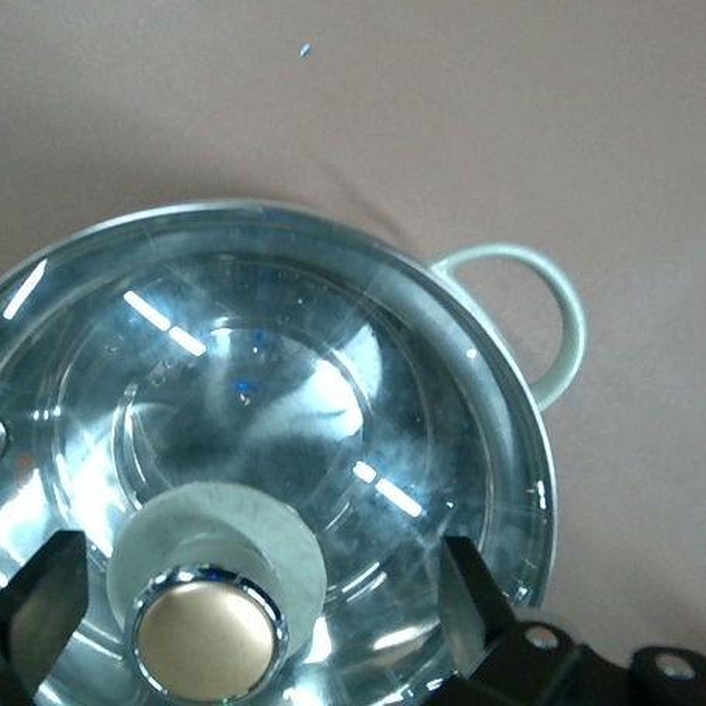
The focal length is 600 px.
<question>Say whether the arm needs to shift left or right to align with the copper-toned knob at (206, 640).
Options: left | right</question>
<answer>left</answer>
